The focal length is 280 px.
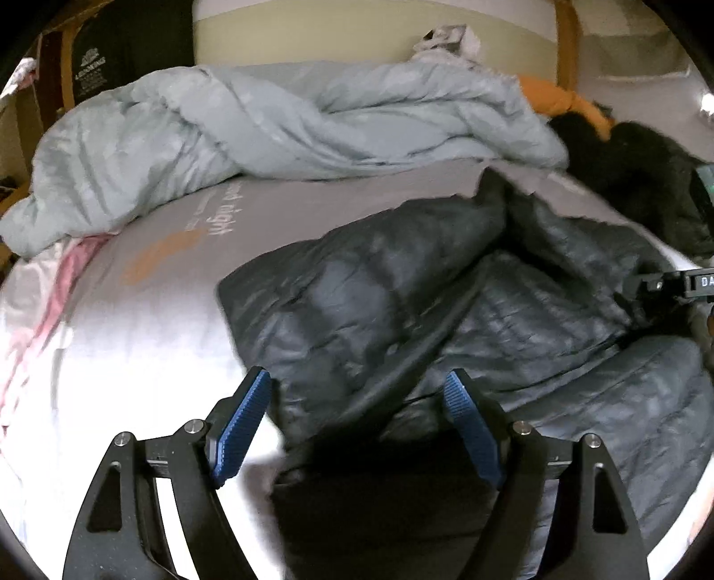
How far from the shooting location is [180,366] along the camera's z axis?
19.2 centimetres

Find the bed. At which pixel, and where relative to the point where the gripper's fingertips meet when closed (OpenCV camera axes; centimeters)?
(147,321), offset (-22.0, -1.0, 9.9)

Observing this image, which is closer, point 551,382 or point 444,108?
point 551,382

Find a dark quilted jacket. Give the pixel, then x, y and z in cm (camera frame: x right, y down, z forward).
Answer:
(446,312), at (5.8, 0.9, 16.9)

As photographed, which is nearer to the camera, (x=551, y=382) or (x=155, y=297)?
(x=551, y=382)

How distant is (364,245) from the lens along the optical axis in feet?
0.554

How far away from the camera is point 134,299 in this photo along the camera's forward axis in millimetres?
256

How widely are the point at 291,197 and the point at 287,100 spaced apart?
17.9 centimetres

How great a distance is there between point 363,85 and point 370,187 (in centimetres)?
25.7

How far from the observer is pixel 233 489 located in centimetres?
12.6

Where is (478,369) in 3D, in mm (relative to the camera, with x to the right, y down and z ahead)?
(80, 46, 162)

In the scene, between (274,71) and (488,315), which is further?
(274,71)

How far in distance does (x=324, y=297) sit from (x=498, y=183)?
0.607 ft

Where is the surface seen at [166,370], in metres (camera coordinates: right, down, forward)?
(-0.162, 0.062, 0.188)

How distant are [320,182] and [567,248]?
0.406 metres

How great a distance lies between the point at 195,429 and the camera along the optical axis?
67 mm

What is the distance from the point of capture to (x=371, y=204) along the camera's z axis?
15.52 inches

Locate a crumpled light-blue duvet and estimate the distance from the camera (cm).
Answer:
(277, 121), 37.7 cm

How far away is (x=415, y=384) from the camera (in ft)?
0.509

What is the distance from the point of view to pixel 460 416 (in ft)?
0.300
